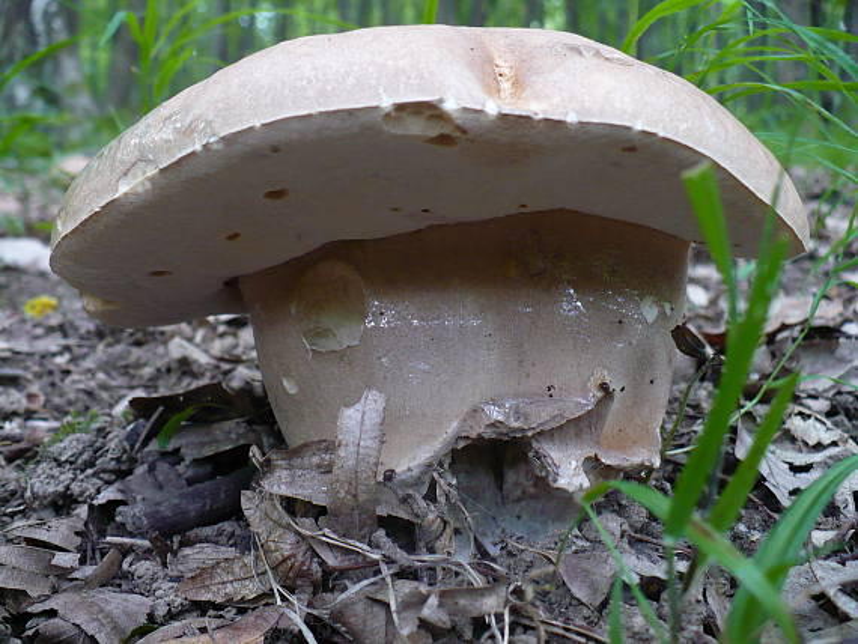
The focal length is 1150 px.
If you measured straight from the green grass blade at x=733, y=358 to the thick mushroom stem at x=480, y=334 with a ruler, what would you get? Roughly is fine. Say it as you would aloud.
ten centimetres
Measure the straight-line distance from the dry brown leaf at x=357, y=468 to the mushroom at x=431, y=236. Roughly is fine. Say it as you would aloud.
six centimetres
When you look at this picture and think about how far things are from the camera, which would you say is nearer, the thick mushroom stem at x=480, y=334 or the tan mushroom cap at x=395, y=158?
the tan mushroom cap
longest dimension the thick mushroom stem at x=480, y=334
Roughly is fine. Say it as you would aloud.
eleven centimetres
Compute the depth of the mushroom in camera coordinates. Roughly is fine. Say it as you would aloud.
thirty centimetres
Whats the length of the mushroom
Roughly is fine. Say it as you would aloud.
eighteen centimetres
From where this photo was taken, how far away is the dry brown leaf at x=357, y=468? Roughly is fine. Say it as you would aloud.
twenty-eight centimetres
